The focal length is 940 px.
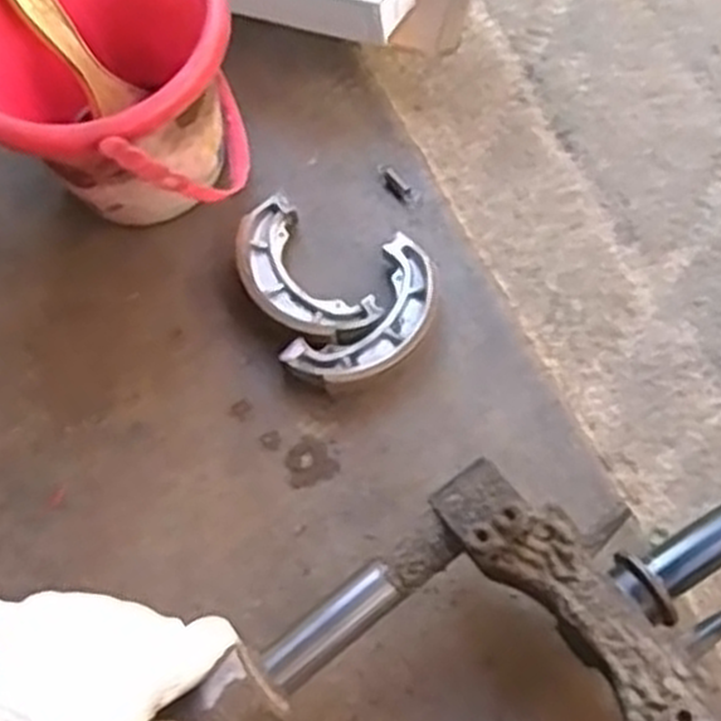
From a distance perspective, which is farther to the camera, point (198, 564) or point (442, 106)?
point (442, 106)

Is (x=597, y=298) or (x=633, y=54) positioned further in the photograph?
(x=633, y=54)

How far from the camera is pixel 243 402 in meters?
0.556

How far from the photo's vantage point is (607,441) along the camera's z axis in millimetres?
544

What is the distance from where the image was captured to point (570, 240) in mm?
598

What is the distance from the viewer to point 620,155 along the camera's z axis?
0.631 metres

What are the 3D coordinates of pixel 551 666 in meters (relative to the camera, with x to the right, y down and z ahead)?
(0.098, 0.156, 0.487)

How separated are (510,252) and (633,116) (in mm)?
148

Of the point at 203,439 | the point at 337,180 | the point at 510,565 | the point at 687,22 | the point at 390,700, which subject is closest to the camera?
the point at 510,565

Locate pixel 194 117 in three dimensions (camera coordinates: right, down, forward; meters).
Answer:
(-0.093, -0.136, 0.524)

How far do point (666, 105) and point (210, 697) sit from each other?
48.6 cm

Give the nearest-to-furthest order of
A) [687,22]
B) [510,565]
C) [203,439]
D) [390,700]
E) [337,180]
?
[510,565] < [390,700] < [203,439] < [337,180] < [687,22]

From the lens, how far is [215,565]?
0.519 m

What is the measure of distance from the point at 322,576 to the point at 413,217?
0.229m

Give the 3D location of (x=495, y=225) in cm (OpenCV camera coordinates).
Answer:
(8.6, -8.6, 60.0)

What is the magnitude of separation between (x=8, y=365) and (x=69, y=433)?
2.48 inches

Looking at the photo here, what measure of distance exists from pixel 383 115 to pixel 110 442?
0.280 metres

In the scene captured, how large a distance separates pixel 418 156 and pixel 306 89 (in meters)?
0.094

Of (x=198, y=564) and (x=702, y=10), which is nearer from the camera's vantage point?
(x=198, y=564)

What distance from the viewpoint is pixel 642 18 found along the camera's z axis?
2.253 feet

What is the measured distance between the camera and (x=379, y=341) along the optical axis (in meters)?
0.546

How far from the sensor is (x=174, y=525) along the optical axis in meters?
0.530

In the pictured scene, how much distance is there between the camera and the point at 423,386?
0.551 m
